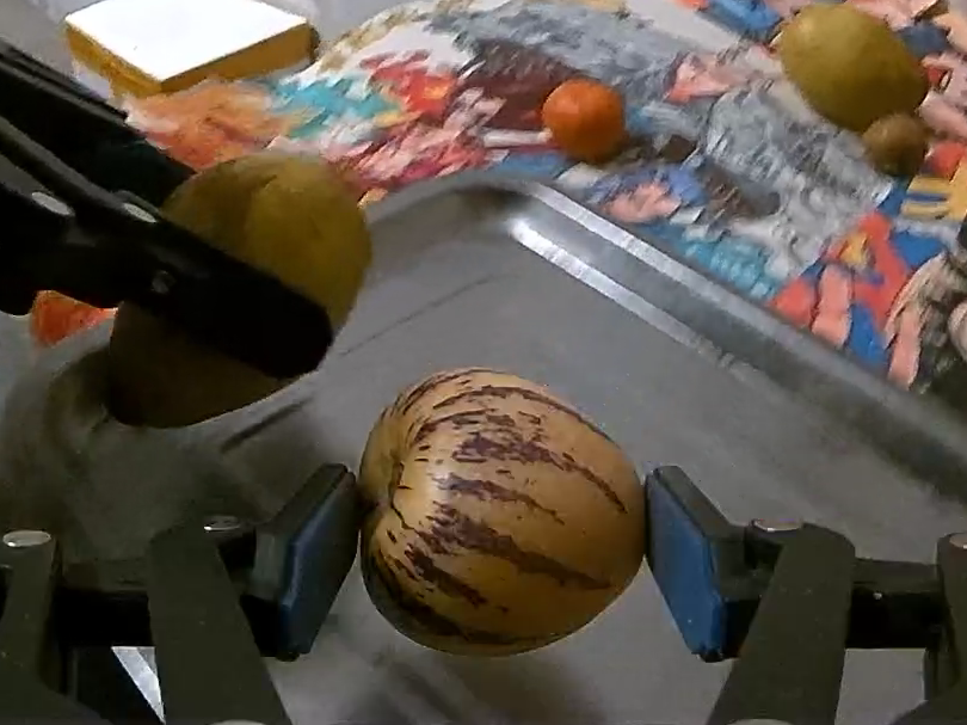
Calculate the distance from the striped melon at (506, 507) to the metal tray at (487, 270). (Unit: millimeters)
186

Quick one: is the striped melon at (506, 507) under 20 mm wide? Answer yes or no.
no

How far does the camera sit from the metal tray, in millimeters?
299

